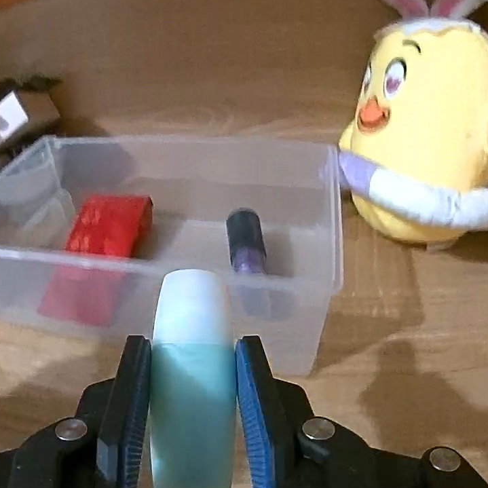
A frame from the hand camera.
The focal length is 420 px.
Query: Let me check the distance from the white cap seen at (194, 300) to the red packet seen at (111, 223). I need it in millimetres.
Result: 219 mm
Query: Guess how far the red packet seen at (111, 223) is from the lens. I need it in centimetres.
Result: 33.3 cm
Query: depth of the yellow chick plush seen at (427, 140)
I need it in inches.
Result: 9.3 in
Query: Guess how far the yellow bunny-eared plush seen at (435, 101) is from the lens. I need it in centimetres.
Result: 22.9 cm
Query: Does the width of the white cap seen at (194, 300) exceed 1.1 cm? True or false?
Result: true
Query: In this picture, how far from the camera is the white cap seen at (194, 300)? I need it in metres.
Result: 0.127 m
